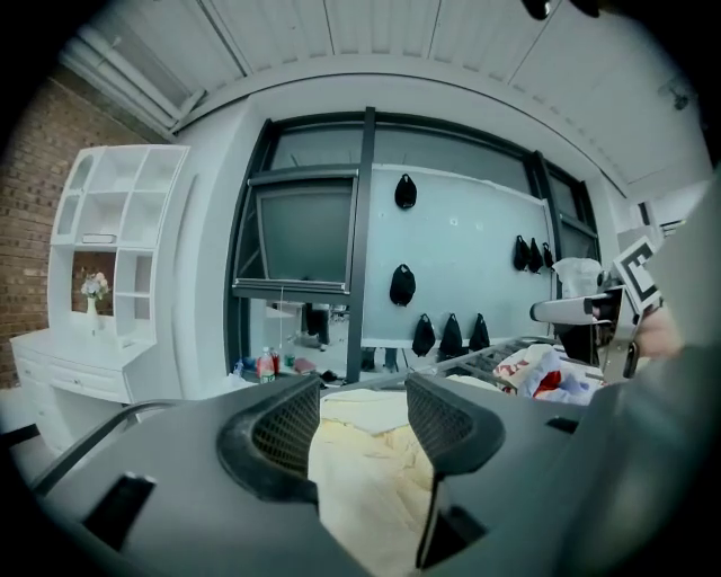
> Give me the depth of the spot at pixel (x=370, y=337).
approx. 106.9 centimetres
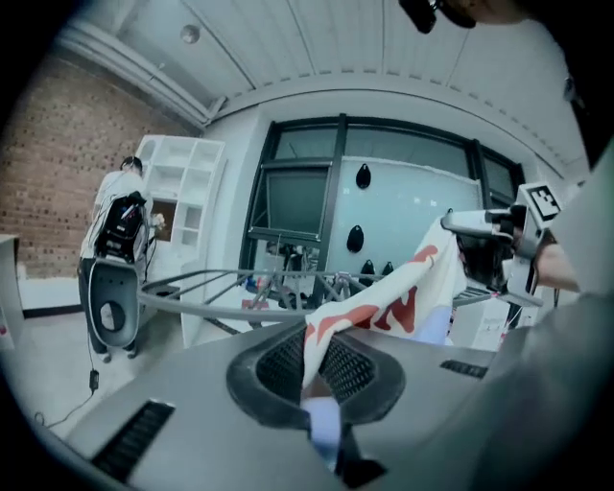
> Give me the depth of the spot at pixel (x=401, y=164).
approx. 123.7 centimetres
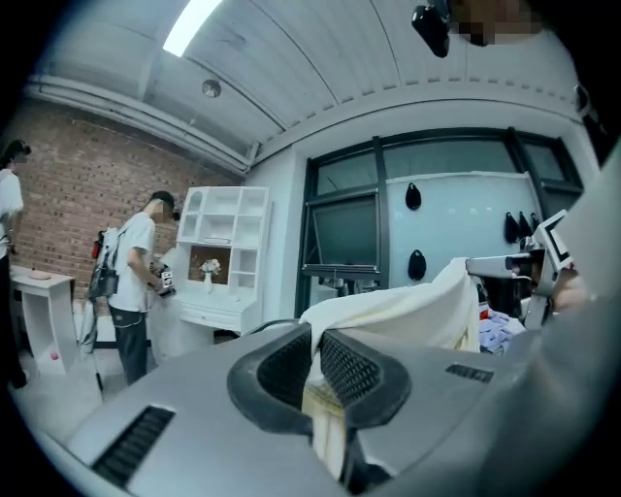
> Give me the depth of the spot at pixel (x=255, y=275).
approx. 132.7 centimetres
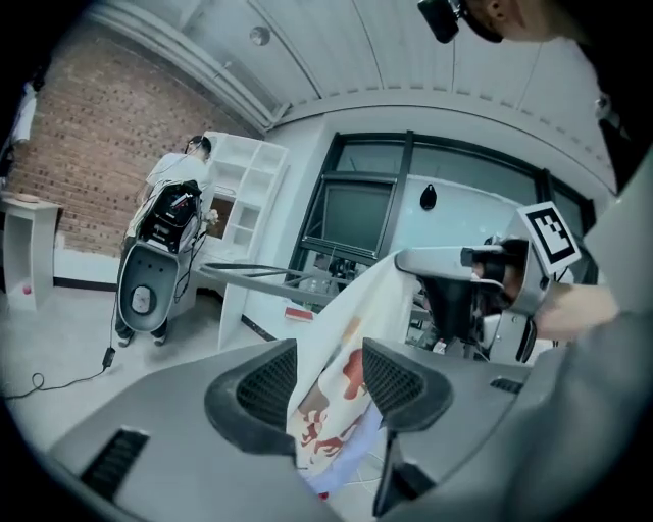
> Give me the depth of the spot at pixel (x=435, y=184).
approx. 125.1 centimetres
